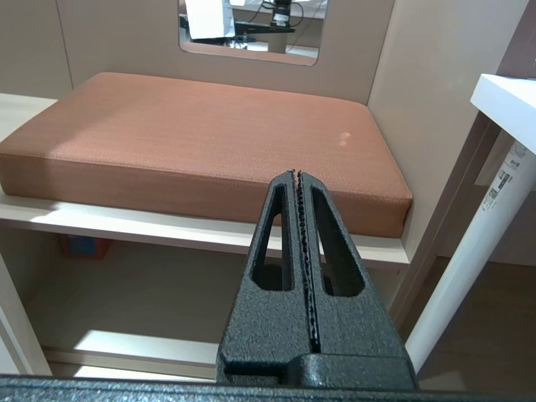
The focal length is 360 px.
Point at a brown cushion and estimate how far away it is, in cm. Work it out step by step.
Location: (158, 144)
Edges: (20, 128), (399, 172)
Size in the image = √((399 - 20)² + (172 - 128)²) = 382 px
Real size ≈ 64.5 cm
Depth = focal length × real size / size in the image = 360 × 64.5 / 382 = 60.8 cm
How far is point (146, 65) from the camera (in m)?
0.871
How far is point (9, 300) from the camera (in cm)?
56.4
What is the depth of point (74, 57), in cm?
86.2
